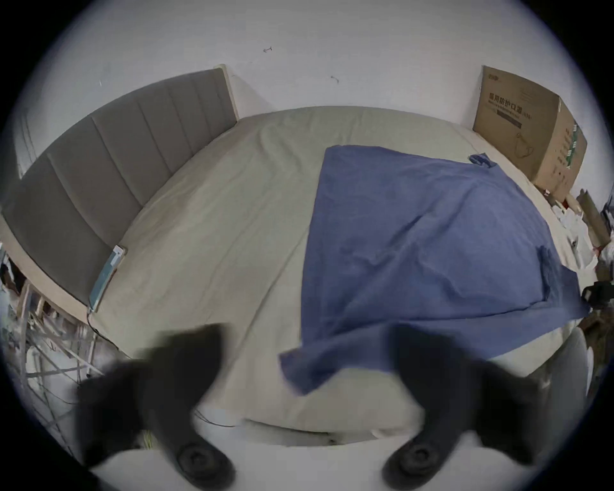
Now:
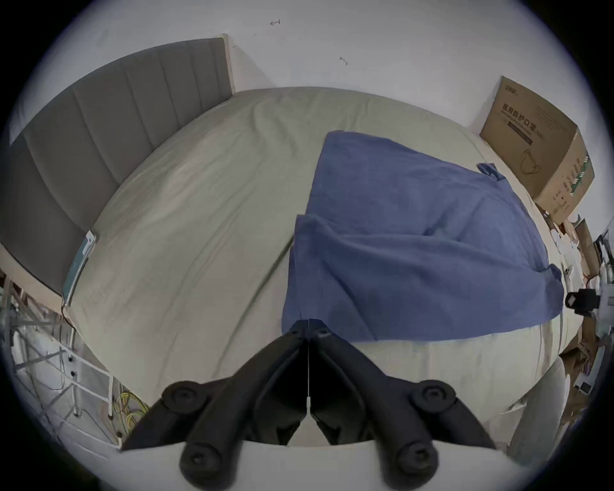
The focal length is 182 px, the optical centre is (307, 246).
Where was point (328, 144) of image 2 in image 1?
[328, 158]
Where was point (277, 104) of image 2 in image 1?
[279, 126]
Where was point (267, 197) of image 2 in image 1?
[280, 205]
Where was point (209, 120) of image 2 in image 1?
[220, 146]
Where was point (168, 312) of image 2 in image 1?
[199, 302]
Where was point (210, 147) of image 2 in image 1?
[225, 169]
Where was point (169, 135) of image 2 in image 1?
[184, 161]
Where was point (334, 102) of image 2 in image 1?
[330, 119]
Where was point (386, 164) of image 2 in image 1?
[379, 168]
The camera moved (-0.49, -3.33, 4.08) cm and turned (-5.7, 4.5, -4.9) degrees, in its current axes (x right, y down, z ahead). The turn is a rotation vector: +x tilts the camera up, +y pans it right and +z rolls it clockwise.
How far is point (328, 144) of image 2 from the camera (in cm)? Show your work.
Same point in image 1: (328, 158)
Lens distortion: too large to triangulate
Estimated depth ≈ 31.6 cm
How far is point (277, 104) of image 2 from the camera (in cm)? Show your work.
Same point in image 1: (279, 126)
Lens distortion: too large to triangulate
Estimated depth ≈ 49.0 cm
